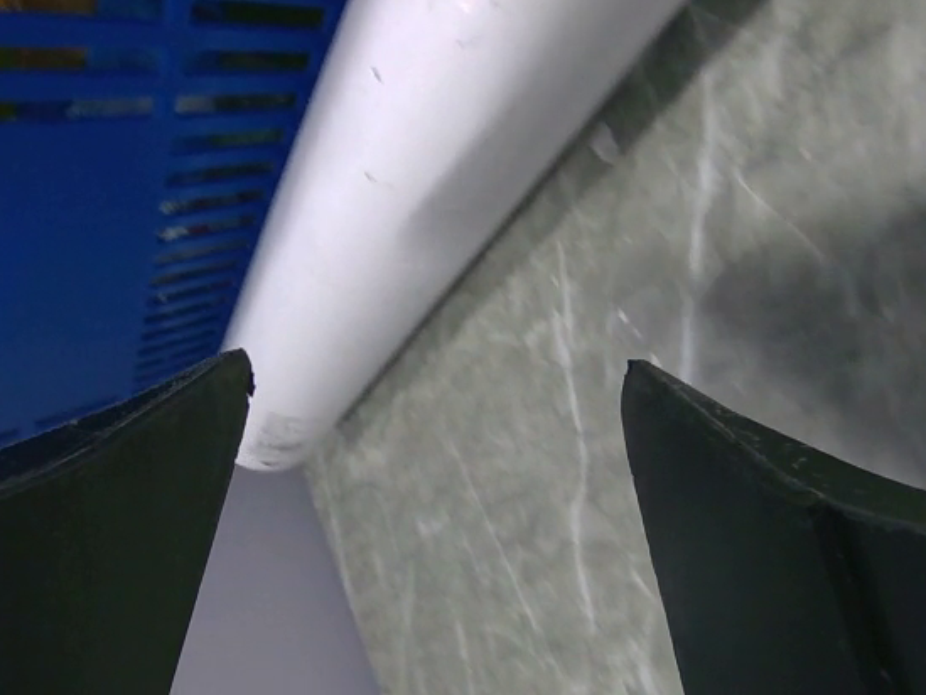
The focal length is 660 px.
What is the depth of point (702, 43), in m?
0.155
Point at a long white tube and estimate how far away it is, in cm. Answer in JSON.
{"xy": [505, 2], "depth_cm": 12.4}
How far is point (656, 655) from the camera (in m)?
0.202
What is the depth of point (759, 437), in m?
0.098
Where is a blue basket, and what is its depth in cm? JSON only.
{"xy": [118, 70], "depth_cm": 16.2}
